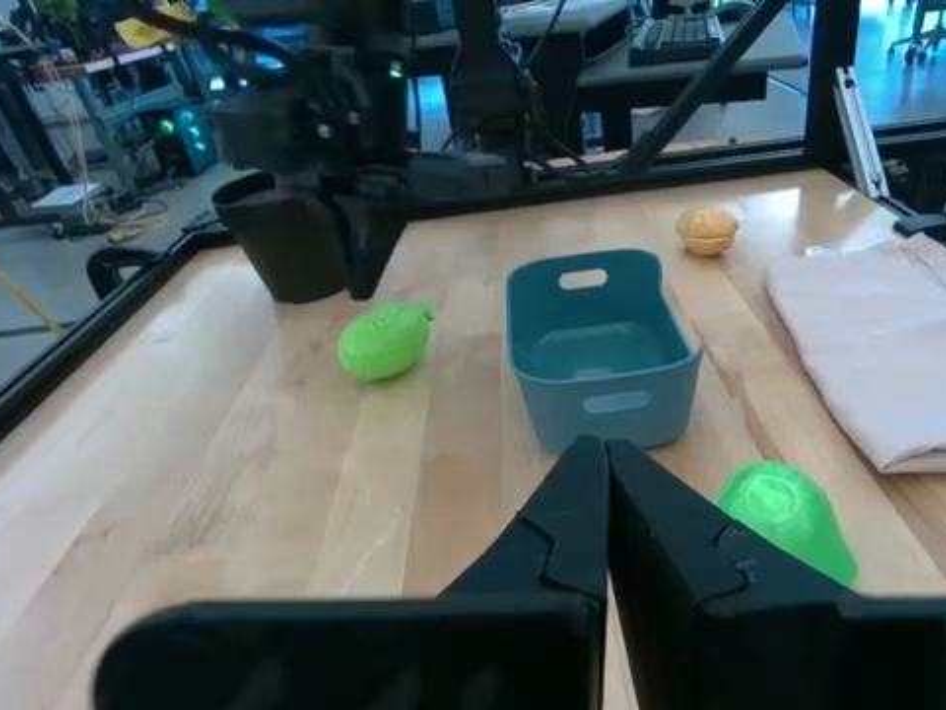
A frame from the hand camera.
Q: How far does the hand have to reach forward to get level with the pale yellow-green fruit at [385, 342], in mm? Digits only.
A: 313
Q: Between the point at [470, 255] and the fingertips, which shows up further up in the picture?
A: the point at [470, 255]
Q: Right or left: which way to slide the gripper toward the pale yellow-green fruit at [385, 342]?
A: left
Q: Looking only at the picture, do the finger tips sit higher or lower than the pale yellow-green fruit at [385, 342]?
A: lower
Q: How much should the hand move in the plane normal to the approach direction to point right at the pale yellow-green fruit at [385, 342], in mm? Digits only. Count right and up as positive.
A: -123, -79
